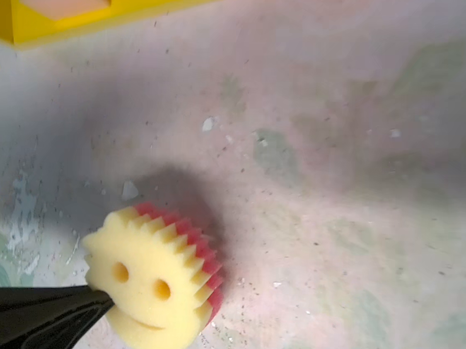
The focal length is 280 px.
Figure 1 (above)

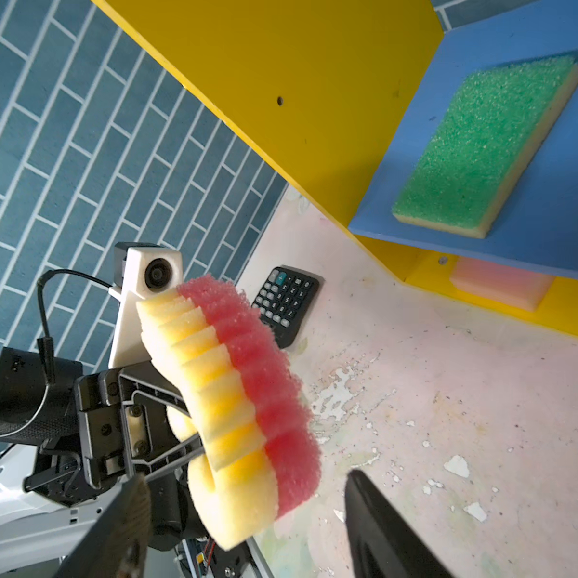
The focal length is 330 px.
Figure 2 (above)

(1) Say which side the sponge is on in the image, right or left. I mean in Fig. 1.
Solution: left
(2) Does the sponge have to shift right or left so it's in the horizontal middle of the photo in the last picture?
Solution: left
